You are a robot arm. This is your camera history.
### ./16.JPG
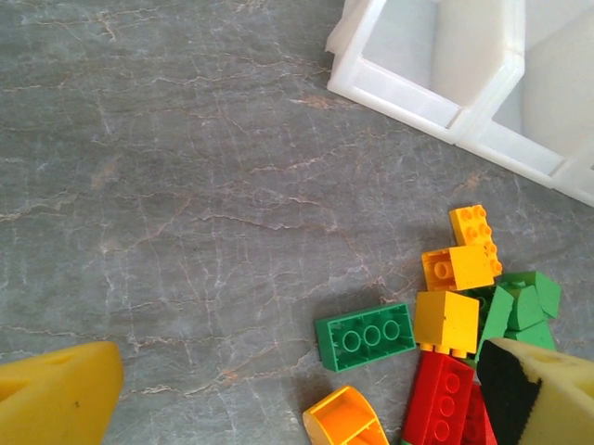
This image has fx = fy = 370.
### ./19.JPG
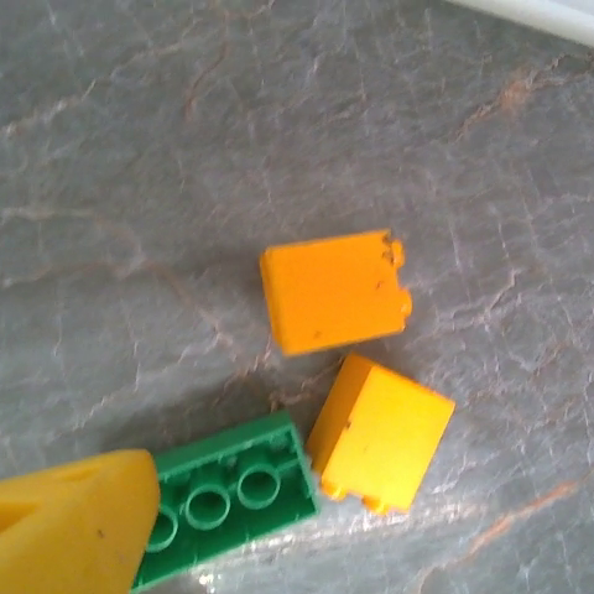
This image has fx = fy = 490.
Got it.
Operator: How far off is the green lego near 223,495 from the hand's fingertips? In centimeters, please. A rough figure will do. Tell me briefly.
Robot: Distance from the claw tips to the green lego near 223,495 is estimated at 8 cm.
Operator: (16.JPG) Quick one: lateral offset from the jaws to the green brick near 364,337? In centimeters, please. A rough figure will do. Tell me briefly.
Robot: Laterally, the green brick near 364,337 lies away from the gripper tips by 4 cm right.
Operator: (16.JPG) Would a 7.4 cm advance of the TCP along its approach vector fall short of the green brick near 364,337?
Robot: yes
